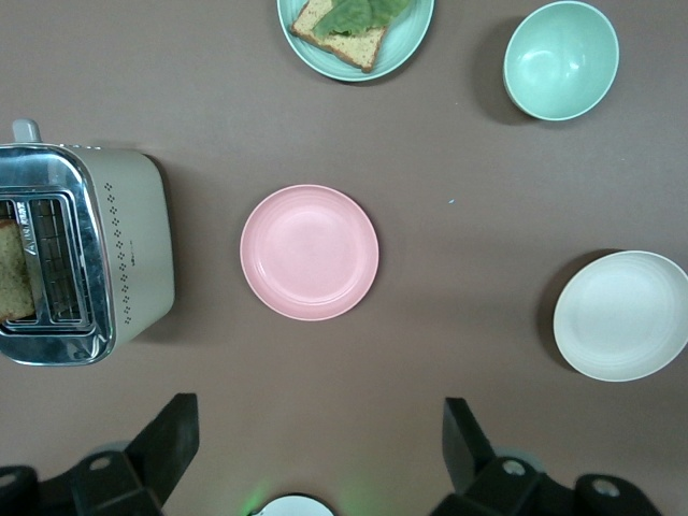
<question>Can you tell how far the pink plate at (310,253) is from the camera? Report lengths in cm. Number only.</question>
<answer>61.6</answer>
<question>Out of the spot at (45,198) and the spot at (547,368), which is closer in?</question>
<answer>spot at (45,198)</answer>
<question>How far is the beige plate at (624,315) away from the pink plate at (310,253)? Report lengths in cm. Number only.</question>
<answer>46.3</answer>
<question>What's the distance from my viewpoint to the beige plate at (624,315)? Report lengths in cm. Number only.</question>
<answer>59.6</answer>
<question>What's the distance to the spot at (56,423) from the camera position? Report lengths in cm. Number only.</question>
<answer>69.7</answer>
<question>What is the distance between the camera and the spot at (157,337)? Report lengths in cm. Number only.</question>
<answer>65.6</answer>
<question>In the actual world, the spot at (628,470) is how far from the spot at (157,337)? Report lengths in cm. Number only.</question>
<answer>78.0</answer>
